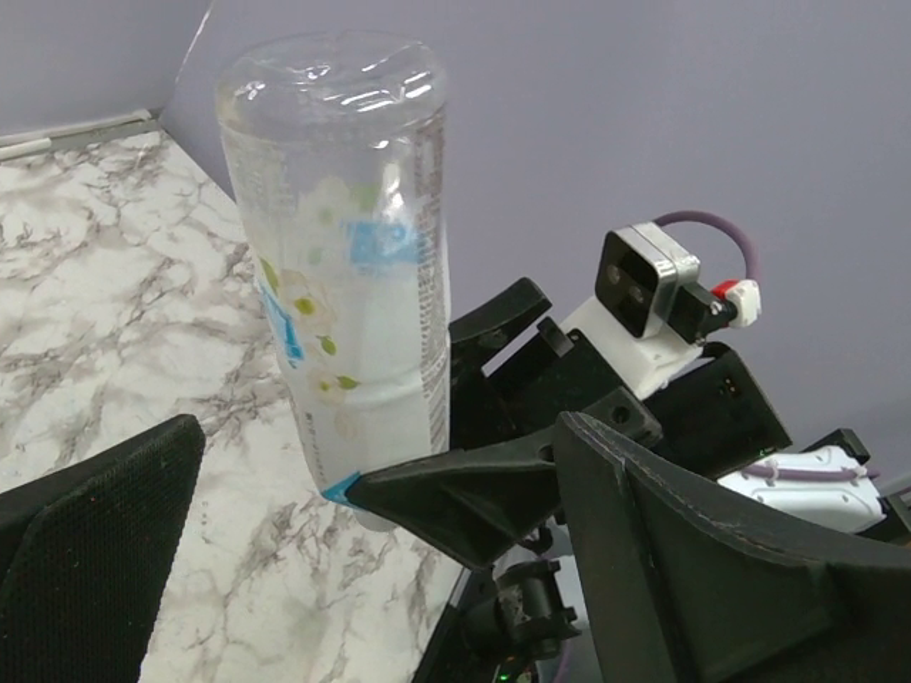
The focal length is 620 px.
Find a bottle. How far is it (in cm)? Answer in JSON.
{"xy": [330, 98], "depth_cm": 16.2}
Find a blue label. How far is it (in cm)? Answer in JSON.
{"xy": [281, 320], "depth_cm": 20.4}
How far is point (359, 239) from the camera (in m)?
0.180
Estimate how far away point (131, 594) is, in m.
0.111
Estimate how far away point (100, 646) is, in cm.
9.9
